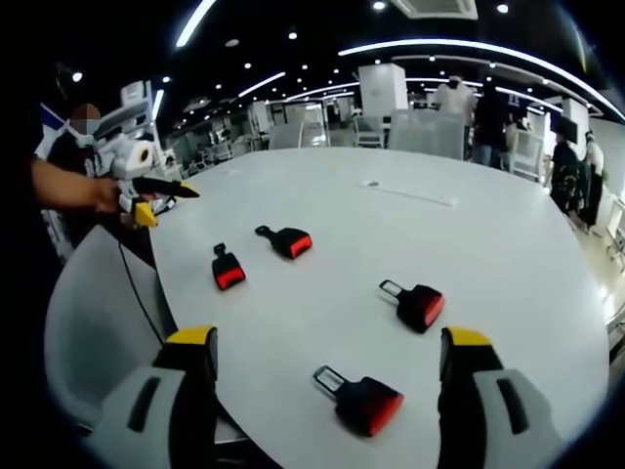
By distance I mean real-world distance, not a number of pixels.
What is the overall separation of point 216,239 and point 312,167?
0.571 metres

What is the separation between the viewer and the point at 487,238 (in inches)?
12.28

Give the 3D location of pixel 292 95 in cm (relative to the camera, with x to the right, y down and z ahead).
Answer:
(-95.9, -507.3, 591.1)

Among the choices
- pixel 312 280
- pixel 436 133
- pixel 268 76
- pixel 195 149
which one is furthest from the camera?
pixel 195 149

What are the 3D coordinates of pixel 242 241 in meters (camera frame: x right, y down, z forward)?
(-0.166, 0.005, 0.422)

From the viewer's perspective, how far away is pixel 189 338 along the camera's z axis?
7.9cm

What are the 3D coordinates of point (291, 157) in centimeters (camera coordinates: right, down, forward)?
(-17.1, -49.4, 116.8)

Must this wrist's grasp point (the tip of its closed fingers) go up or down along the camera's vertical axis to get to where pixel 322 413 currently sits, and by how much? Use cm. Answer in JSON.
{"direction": "down", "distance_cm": 10.4}

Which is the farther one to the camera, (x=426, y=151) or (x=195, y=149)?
(x=195, y=149)

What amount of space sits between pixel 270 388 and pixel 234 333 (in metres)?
0.092

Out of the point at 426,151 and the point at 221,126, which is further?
the point at 221,126

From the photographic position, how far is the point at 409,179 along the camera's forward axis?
2.022 ft

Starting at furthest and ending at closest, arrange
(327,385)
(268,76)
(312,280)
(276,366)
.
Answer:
1. (268,76)
2. (312,280)
3. (276,366)
4. (327,385)

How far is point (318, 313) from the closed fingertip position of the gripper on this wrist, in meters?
0.129

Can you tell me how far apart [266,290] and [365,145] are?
3462 mm

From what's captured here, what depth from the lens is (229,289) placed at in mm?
304

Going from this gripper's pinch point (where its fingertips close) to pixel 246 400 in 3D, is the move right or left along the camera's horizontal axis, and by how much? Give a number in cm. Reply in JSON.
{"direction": "left", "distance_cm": 8.1}

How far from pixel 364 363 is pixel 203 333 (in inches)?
6.59

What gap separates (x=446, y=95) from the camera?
1.642m

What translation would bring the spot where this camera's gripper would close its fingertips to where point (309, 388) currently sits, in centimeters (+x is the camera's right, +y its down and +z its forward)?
(-1.5, 8.9, 4.3)

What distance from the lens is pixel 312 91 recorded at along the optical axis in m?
5.623

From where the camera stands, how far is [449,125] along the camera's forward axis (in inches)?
32.61

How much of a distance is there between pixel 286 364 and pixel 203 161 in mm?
5973

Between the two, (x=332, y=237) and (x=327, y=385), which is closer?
(x=327, y=385)

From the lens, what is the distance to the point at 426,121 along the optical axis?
90.9 centimetres

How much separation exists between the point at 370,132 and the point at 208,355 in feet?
11.940

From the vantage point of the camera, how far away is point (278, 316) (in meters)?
0.254
